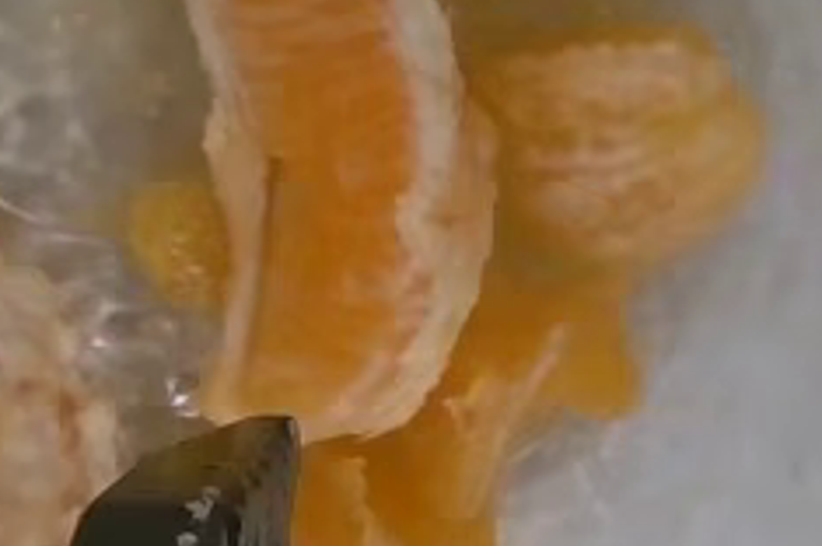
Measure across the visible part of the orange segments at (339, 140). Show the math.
Actual size ≈ 2.5 cm
Edge pixels: (208, 160), (478, 119)
Size in the image = sqrt((478 - 208)^2 + (160 - 119)^2) = 273 px
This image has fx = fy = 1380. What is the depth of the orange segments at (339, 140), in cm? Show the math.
Depth = focal length * actual size / size in the image = 1380 * 2.5 / 273 = 12.6 cm
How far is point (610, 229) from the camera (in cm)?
13.4
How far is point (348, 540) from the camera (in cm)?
14.2
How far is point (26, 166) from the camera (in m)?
0.140
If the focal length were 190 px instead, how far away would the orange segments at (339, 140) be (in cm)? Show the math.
Depth = focal length * actual size / size in the image = 190 * 2.5 / 273 = 1.7 cm
